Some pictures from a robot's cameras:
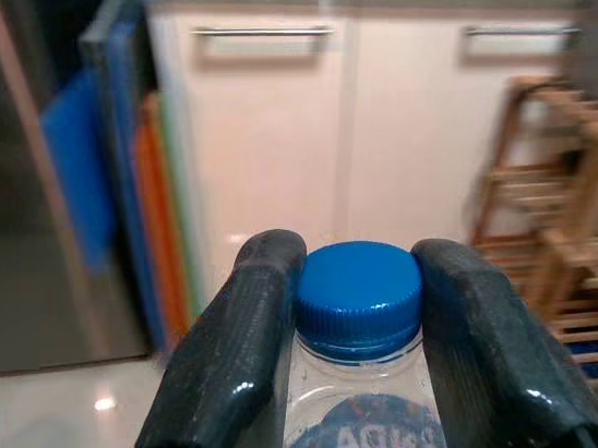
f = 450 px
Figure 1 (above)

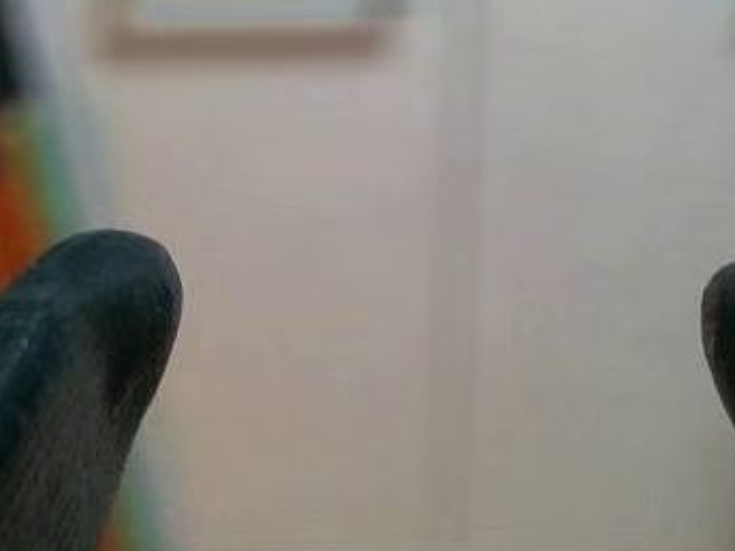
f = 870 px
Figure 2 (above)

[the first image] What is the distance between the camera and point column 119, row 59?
0.594 meters.
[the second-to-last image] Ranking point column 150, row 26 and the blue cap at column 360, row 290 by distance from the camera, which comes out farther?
Point column 150, row 26.
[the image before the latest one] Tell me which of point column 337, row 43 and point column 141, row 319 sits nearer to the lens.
Point column 337, row 43.
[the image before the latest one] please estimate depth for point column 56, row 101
0.617 meters.
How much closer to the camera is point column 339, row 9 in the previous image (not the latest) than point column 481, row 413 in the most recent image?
0.154 meters.
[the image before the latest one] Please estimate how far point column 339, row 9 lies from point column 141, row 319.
0.696 meters.
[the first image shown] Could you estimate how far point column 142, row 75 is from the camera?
0.668 meters.
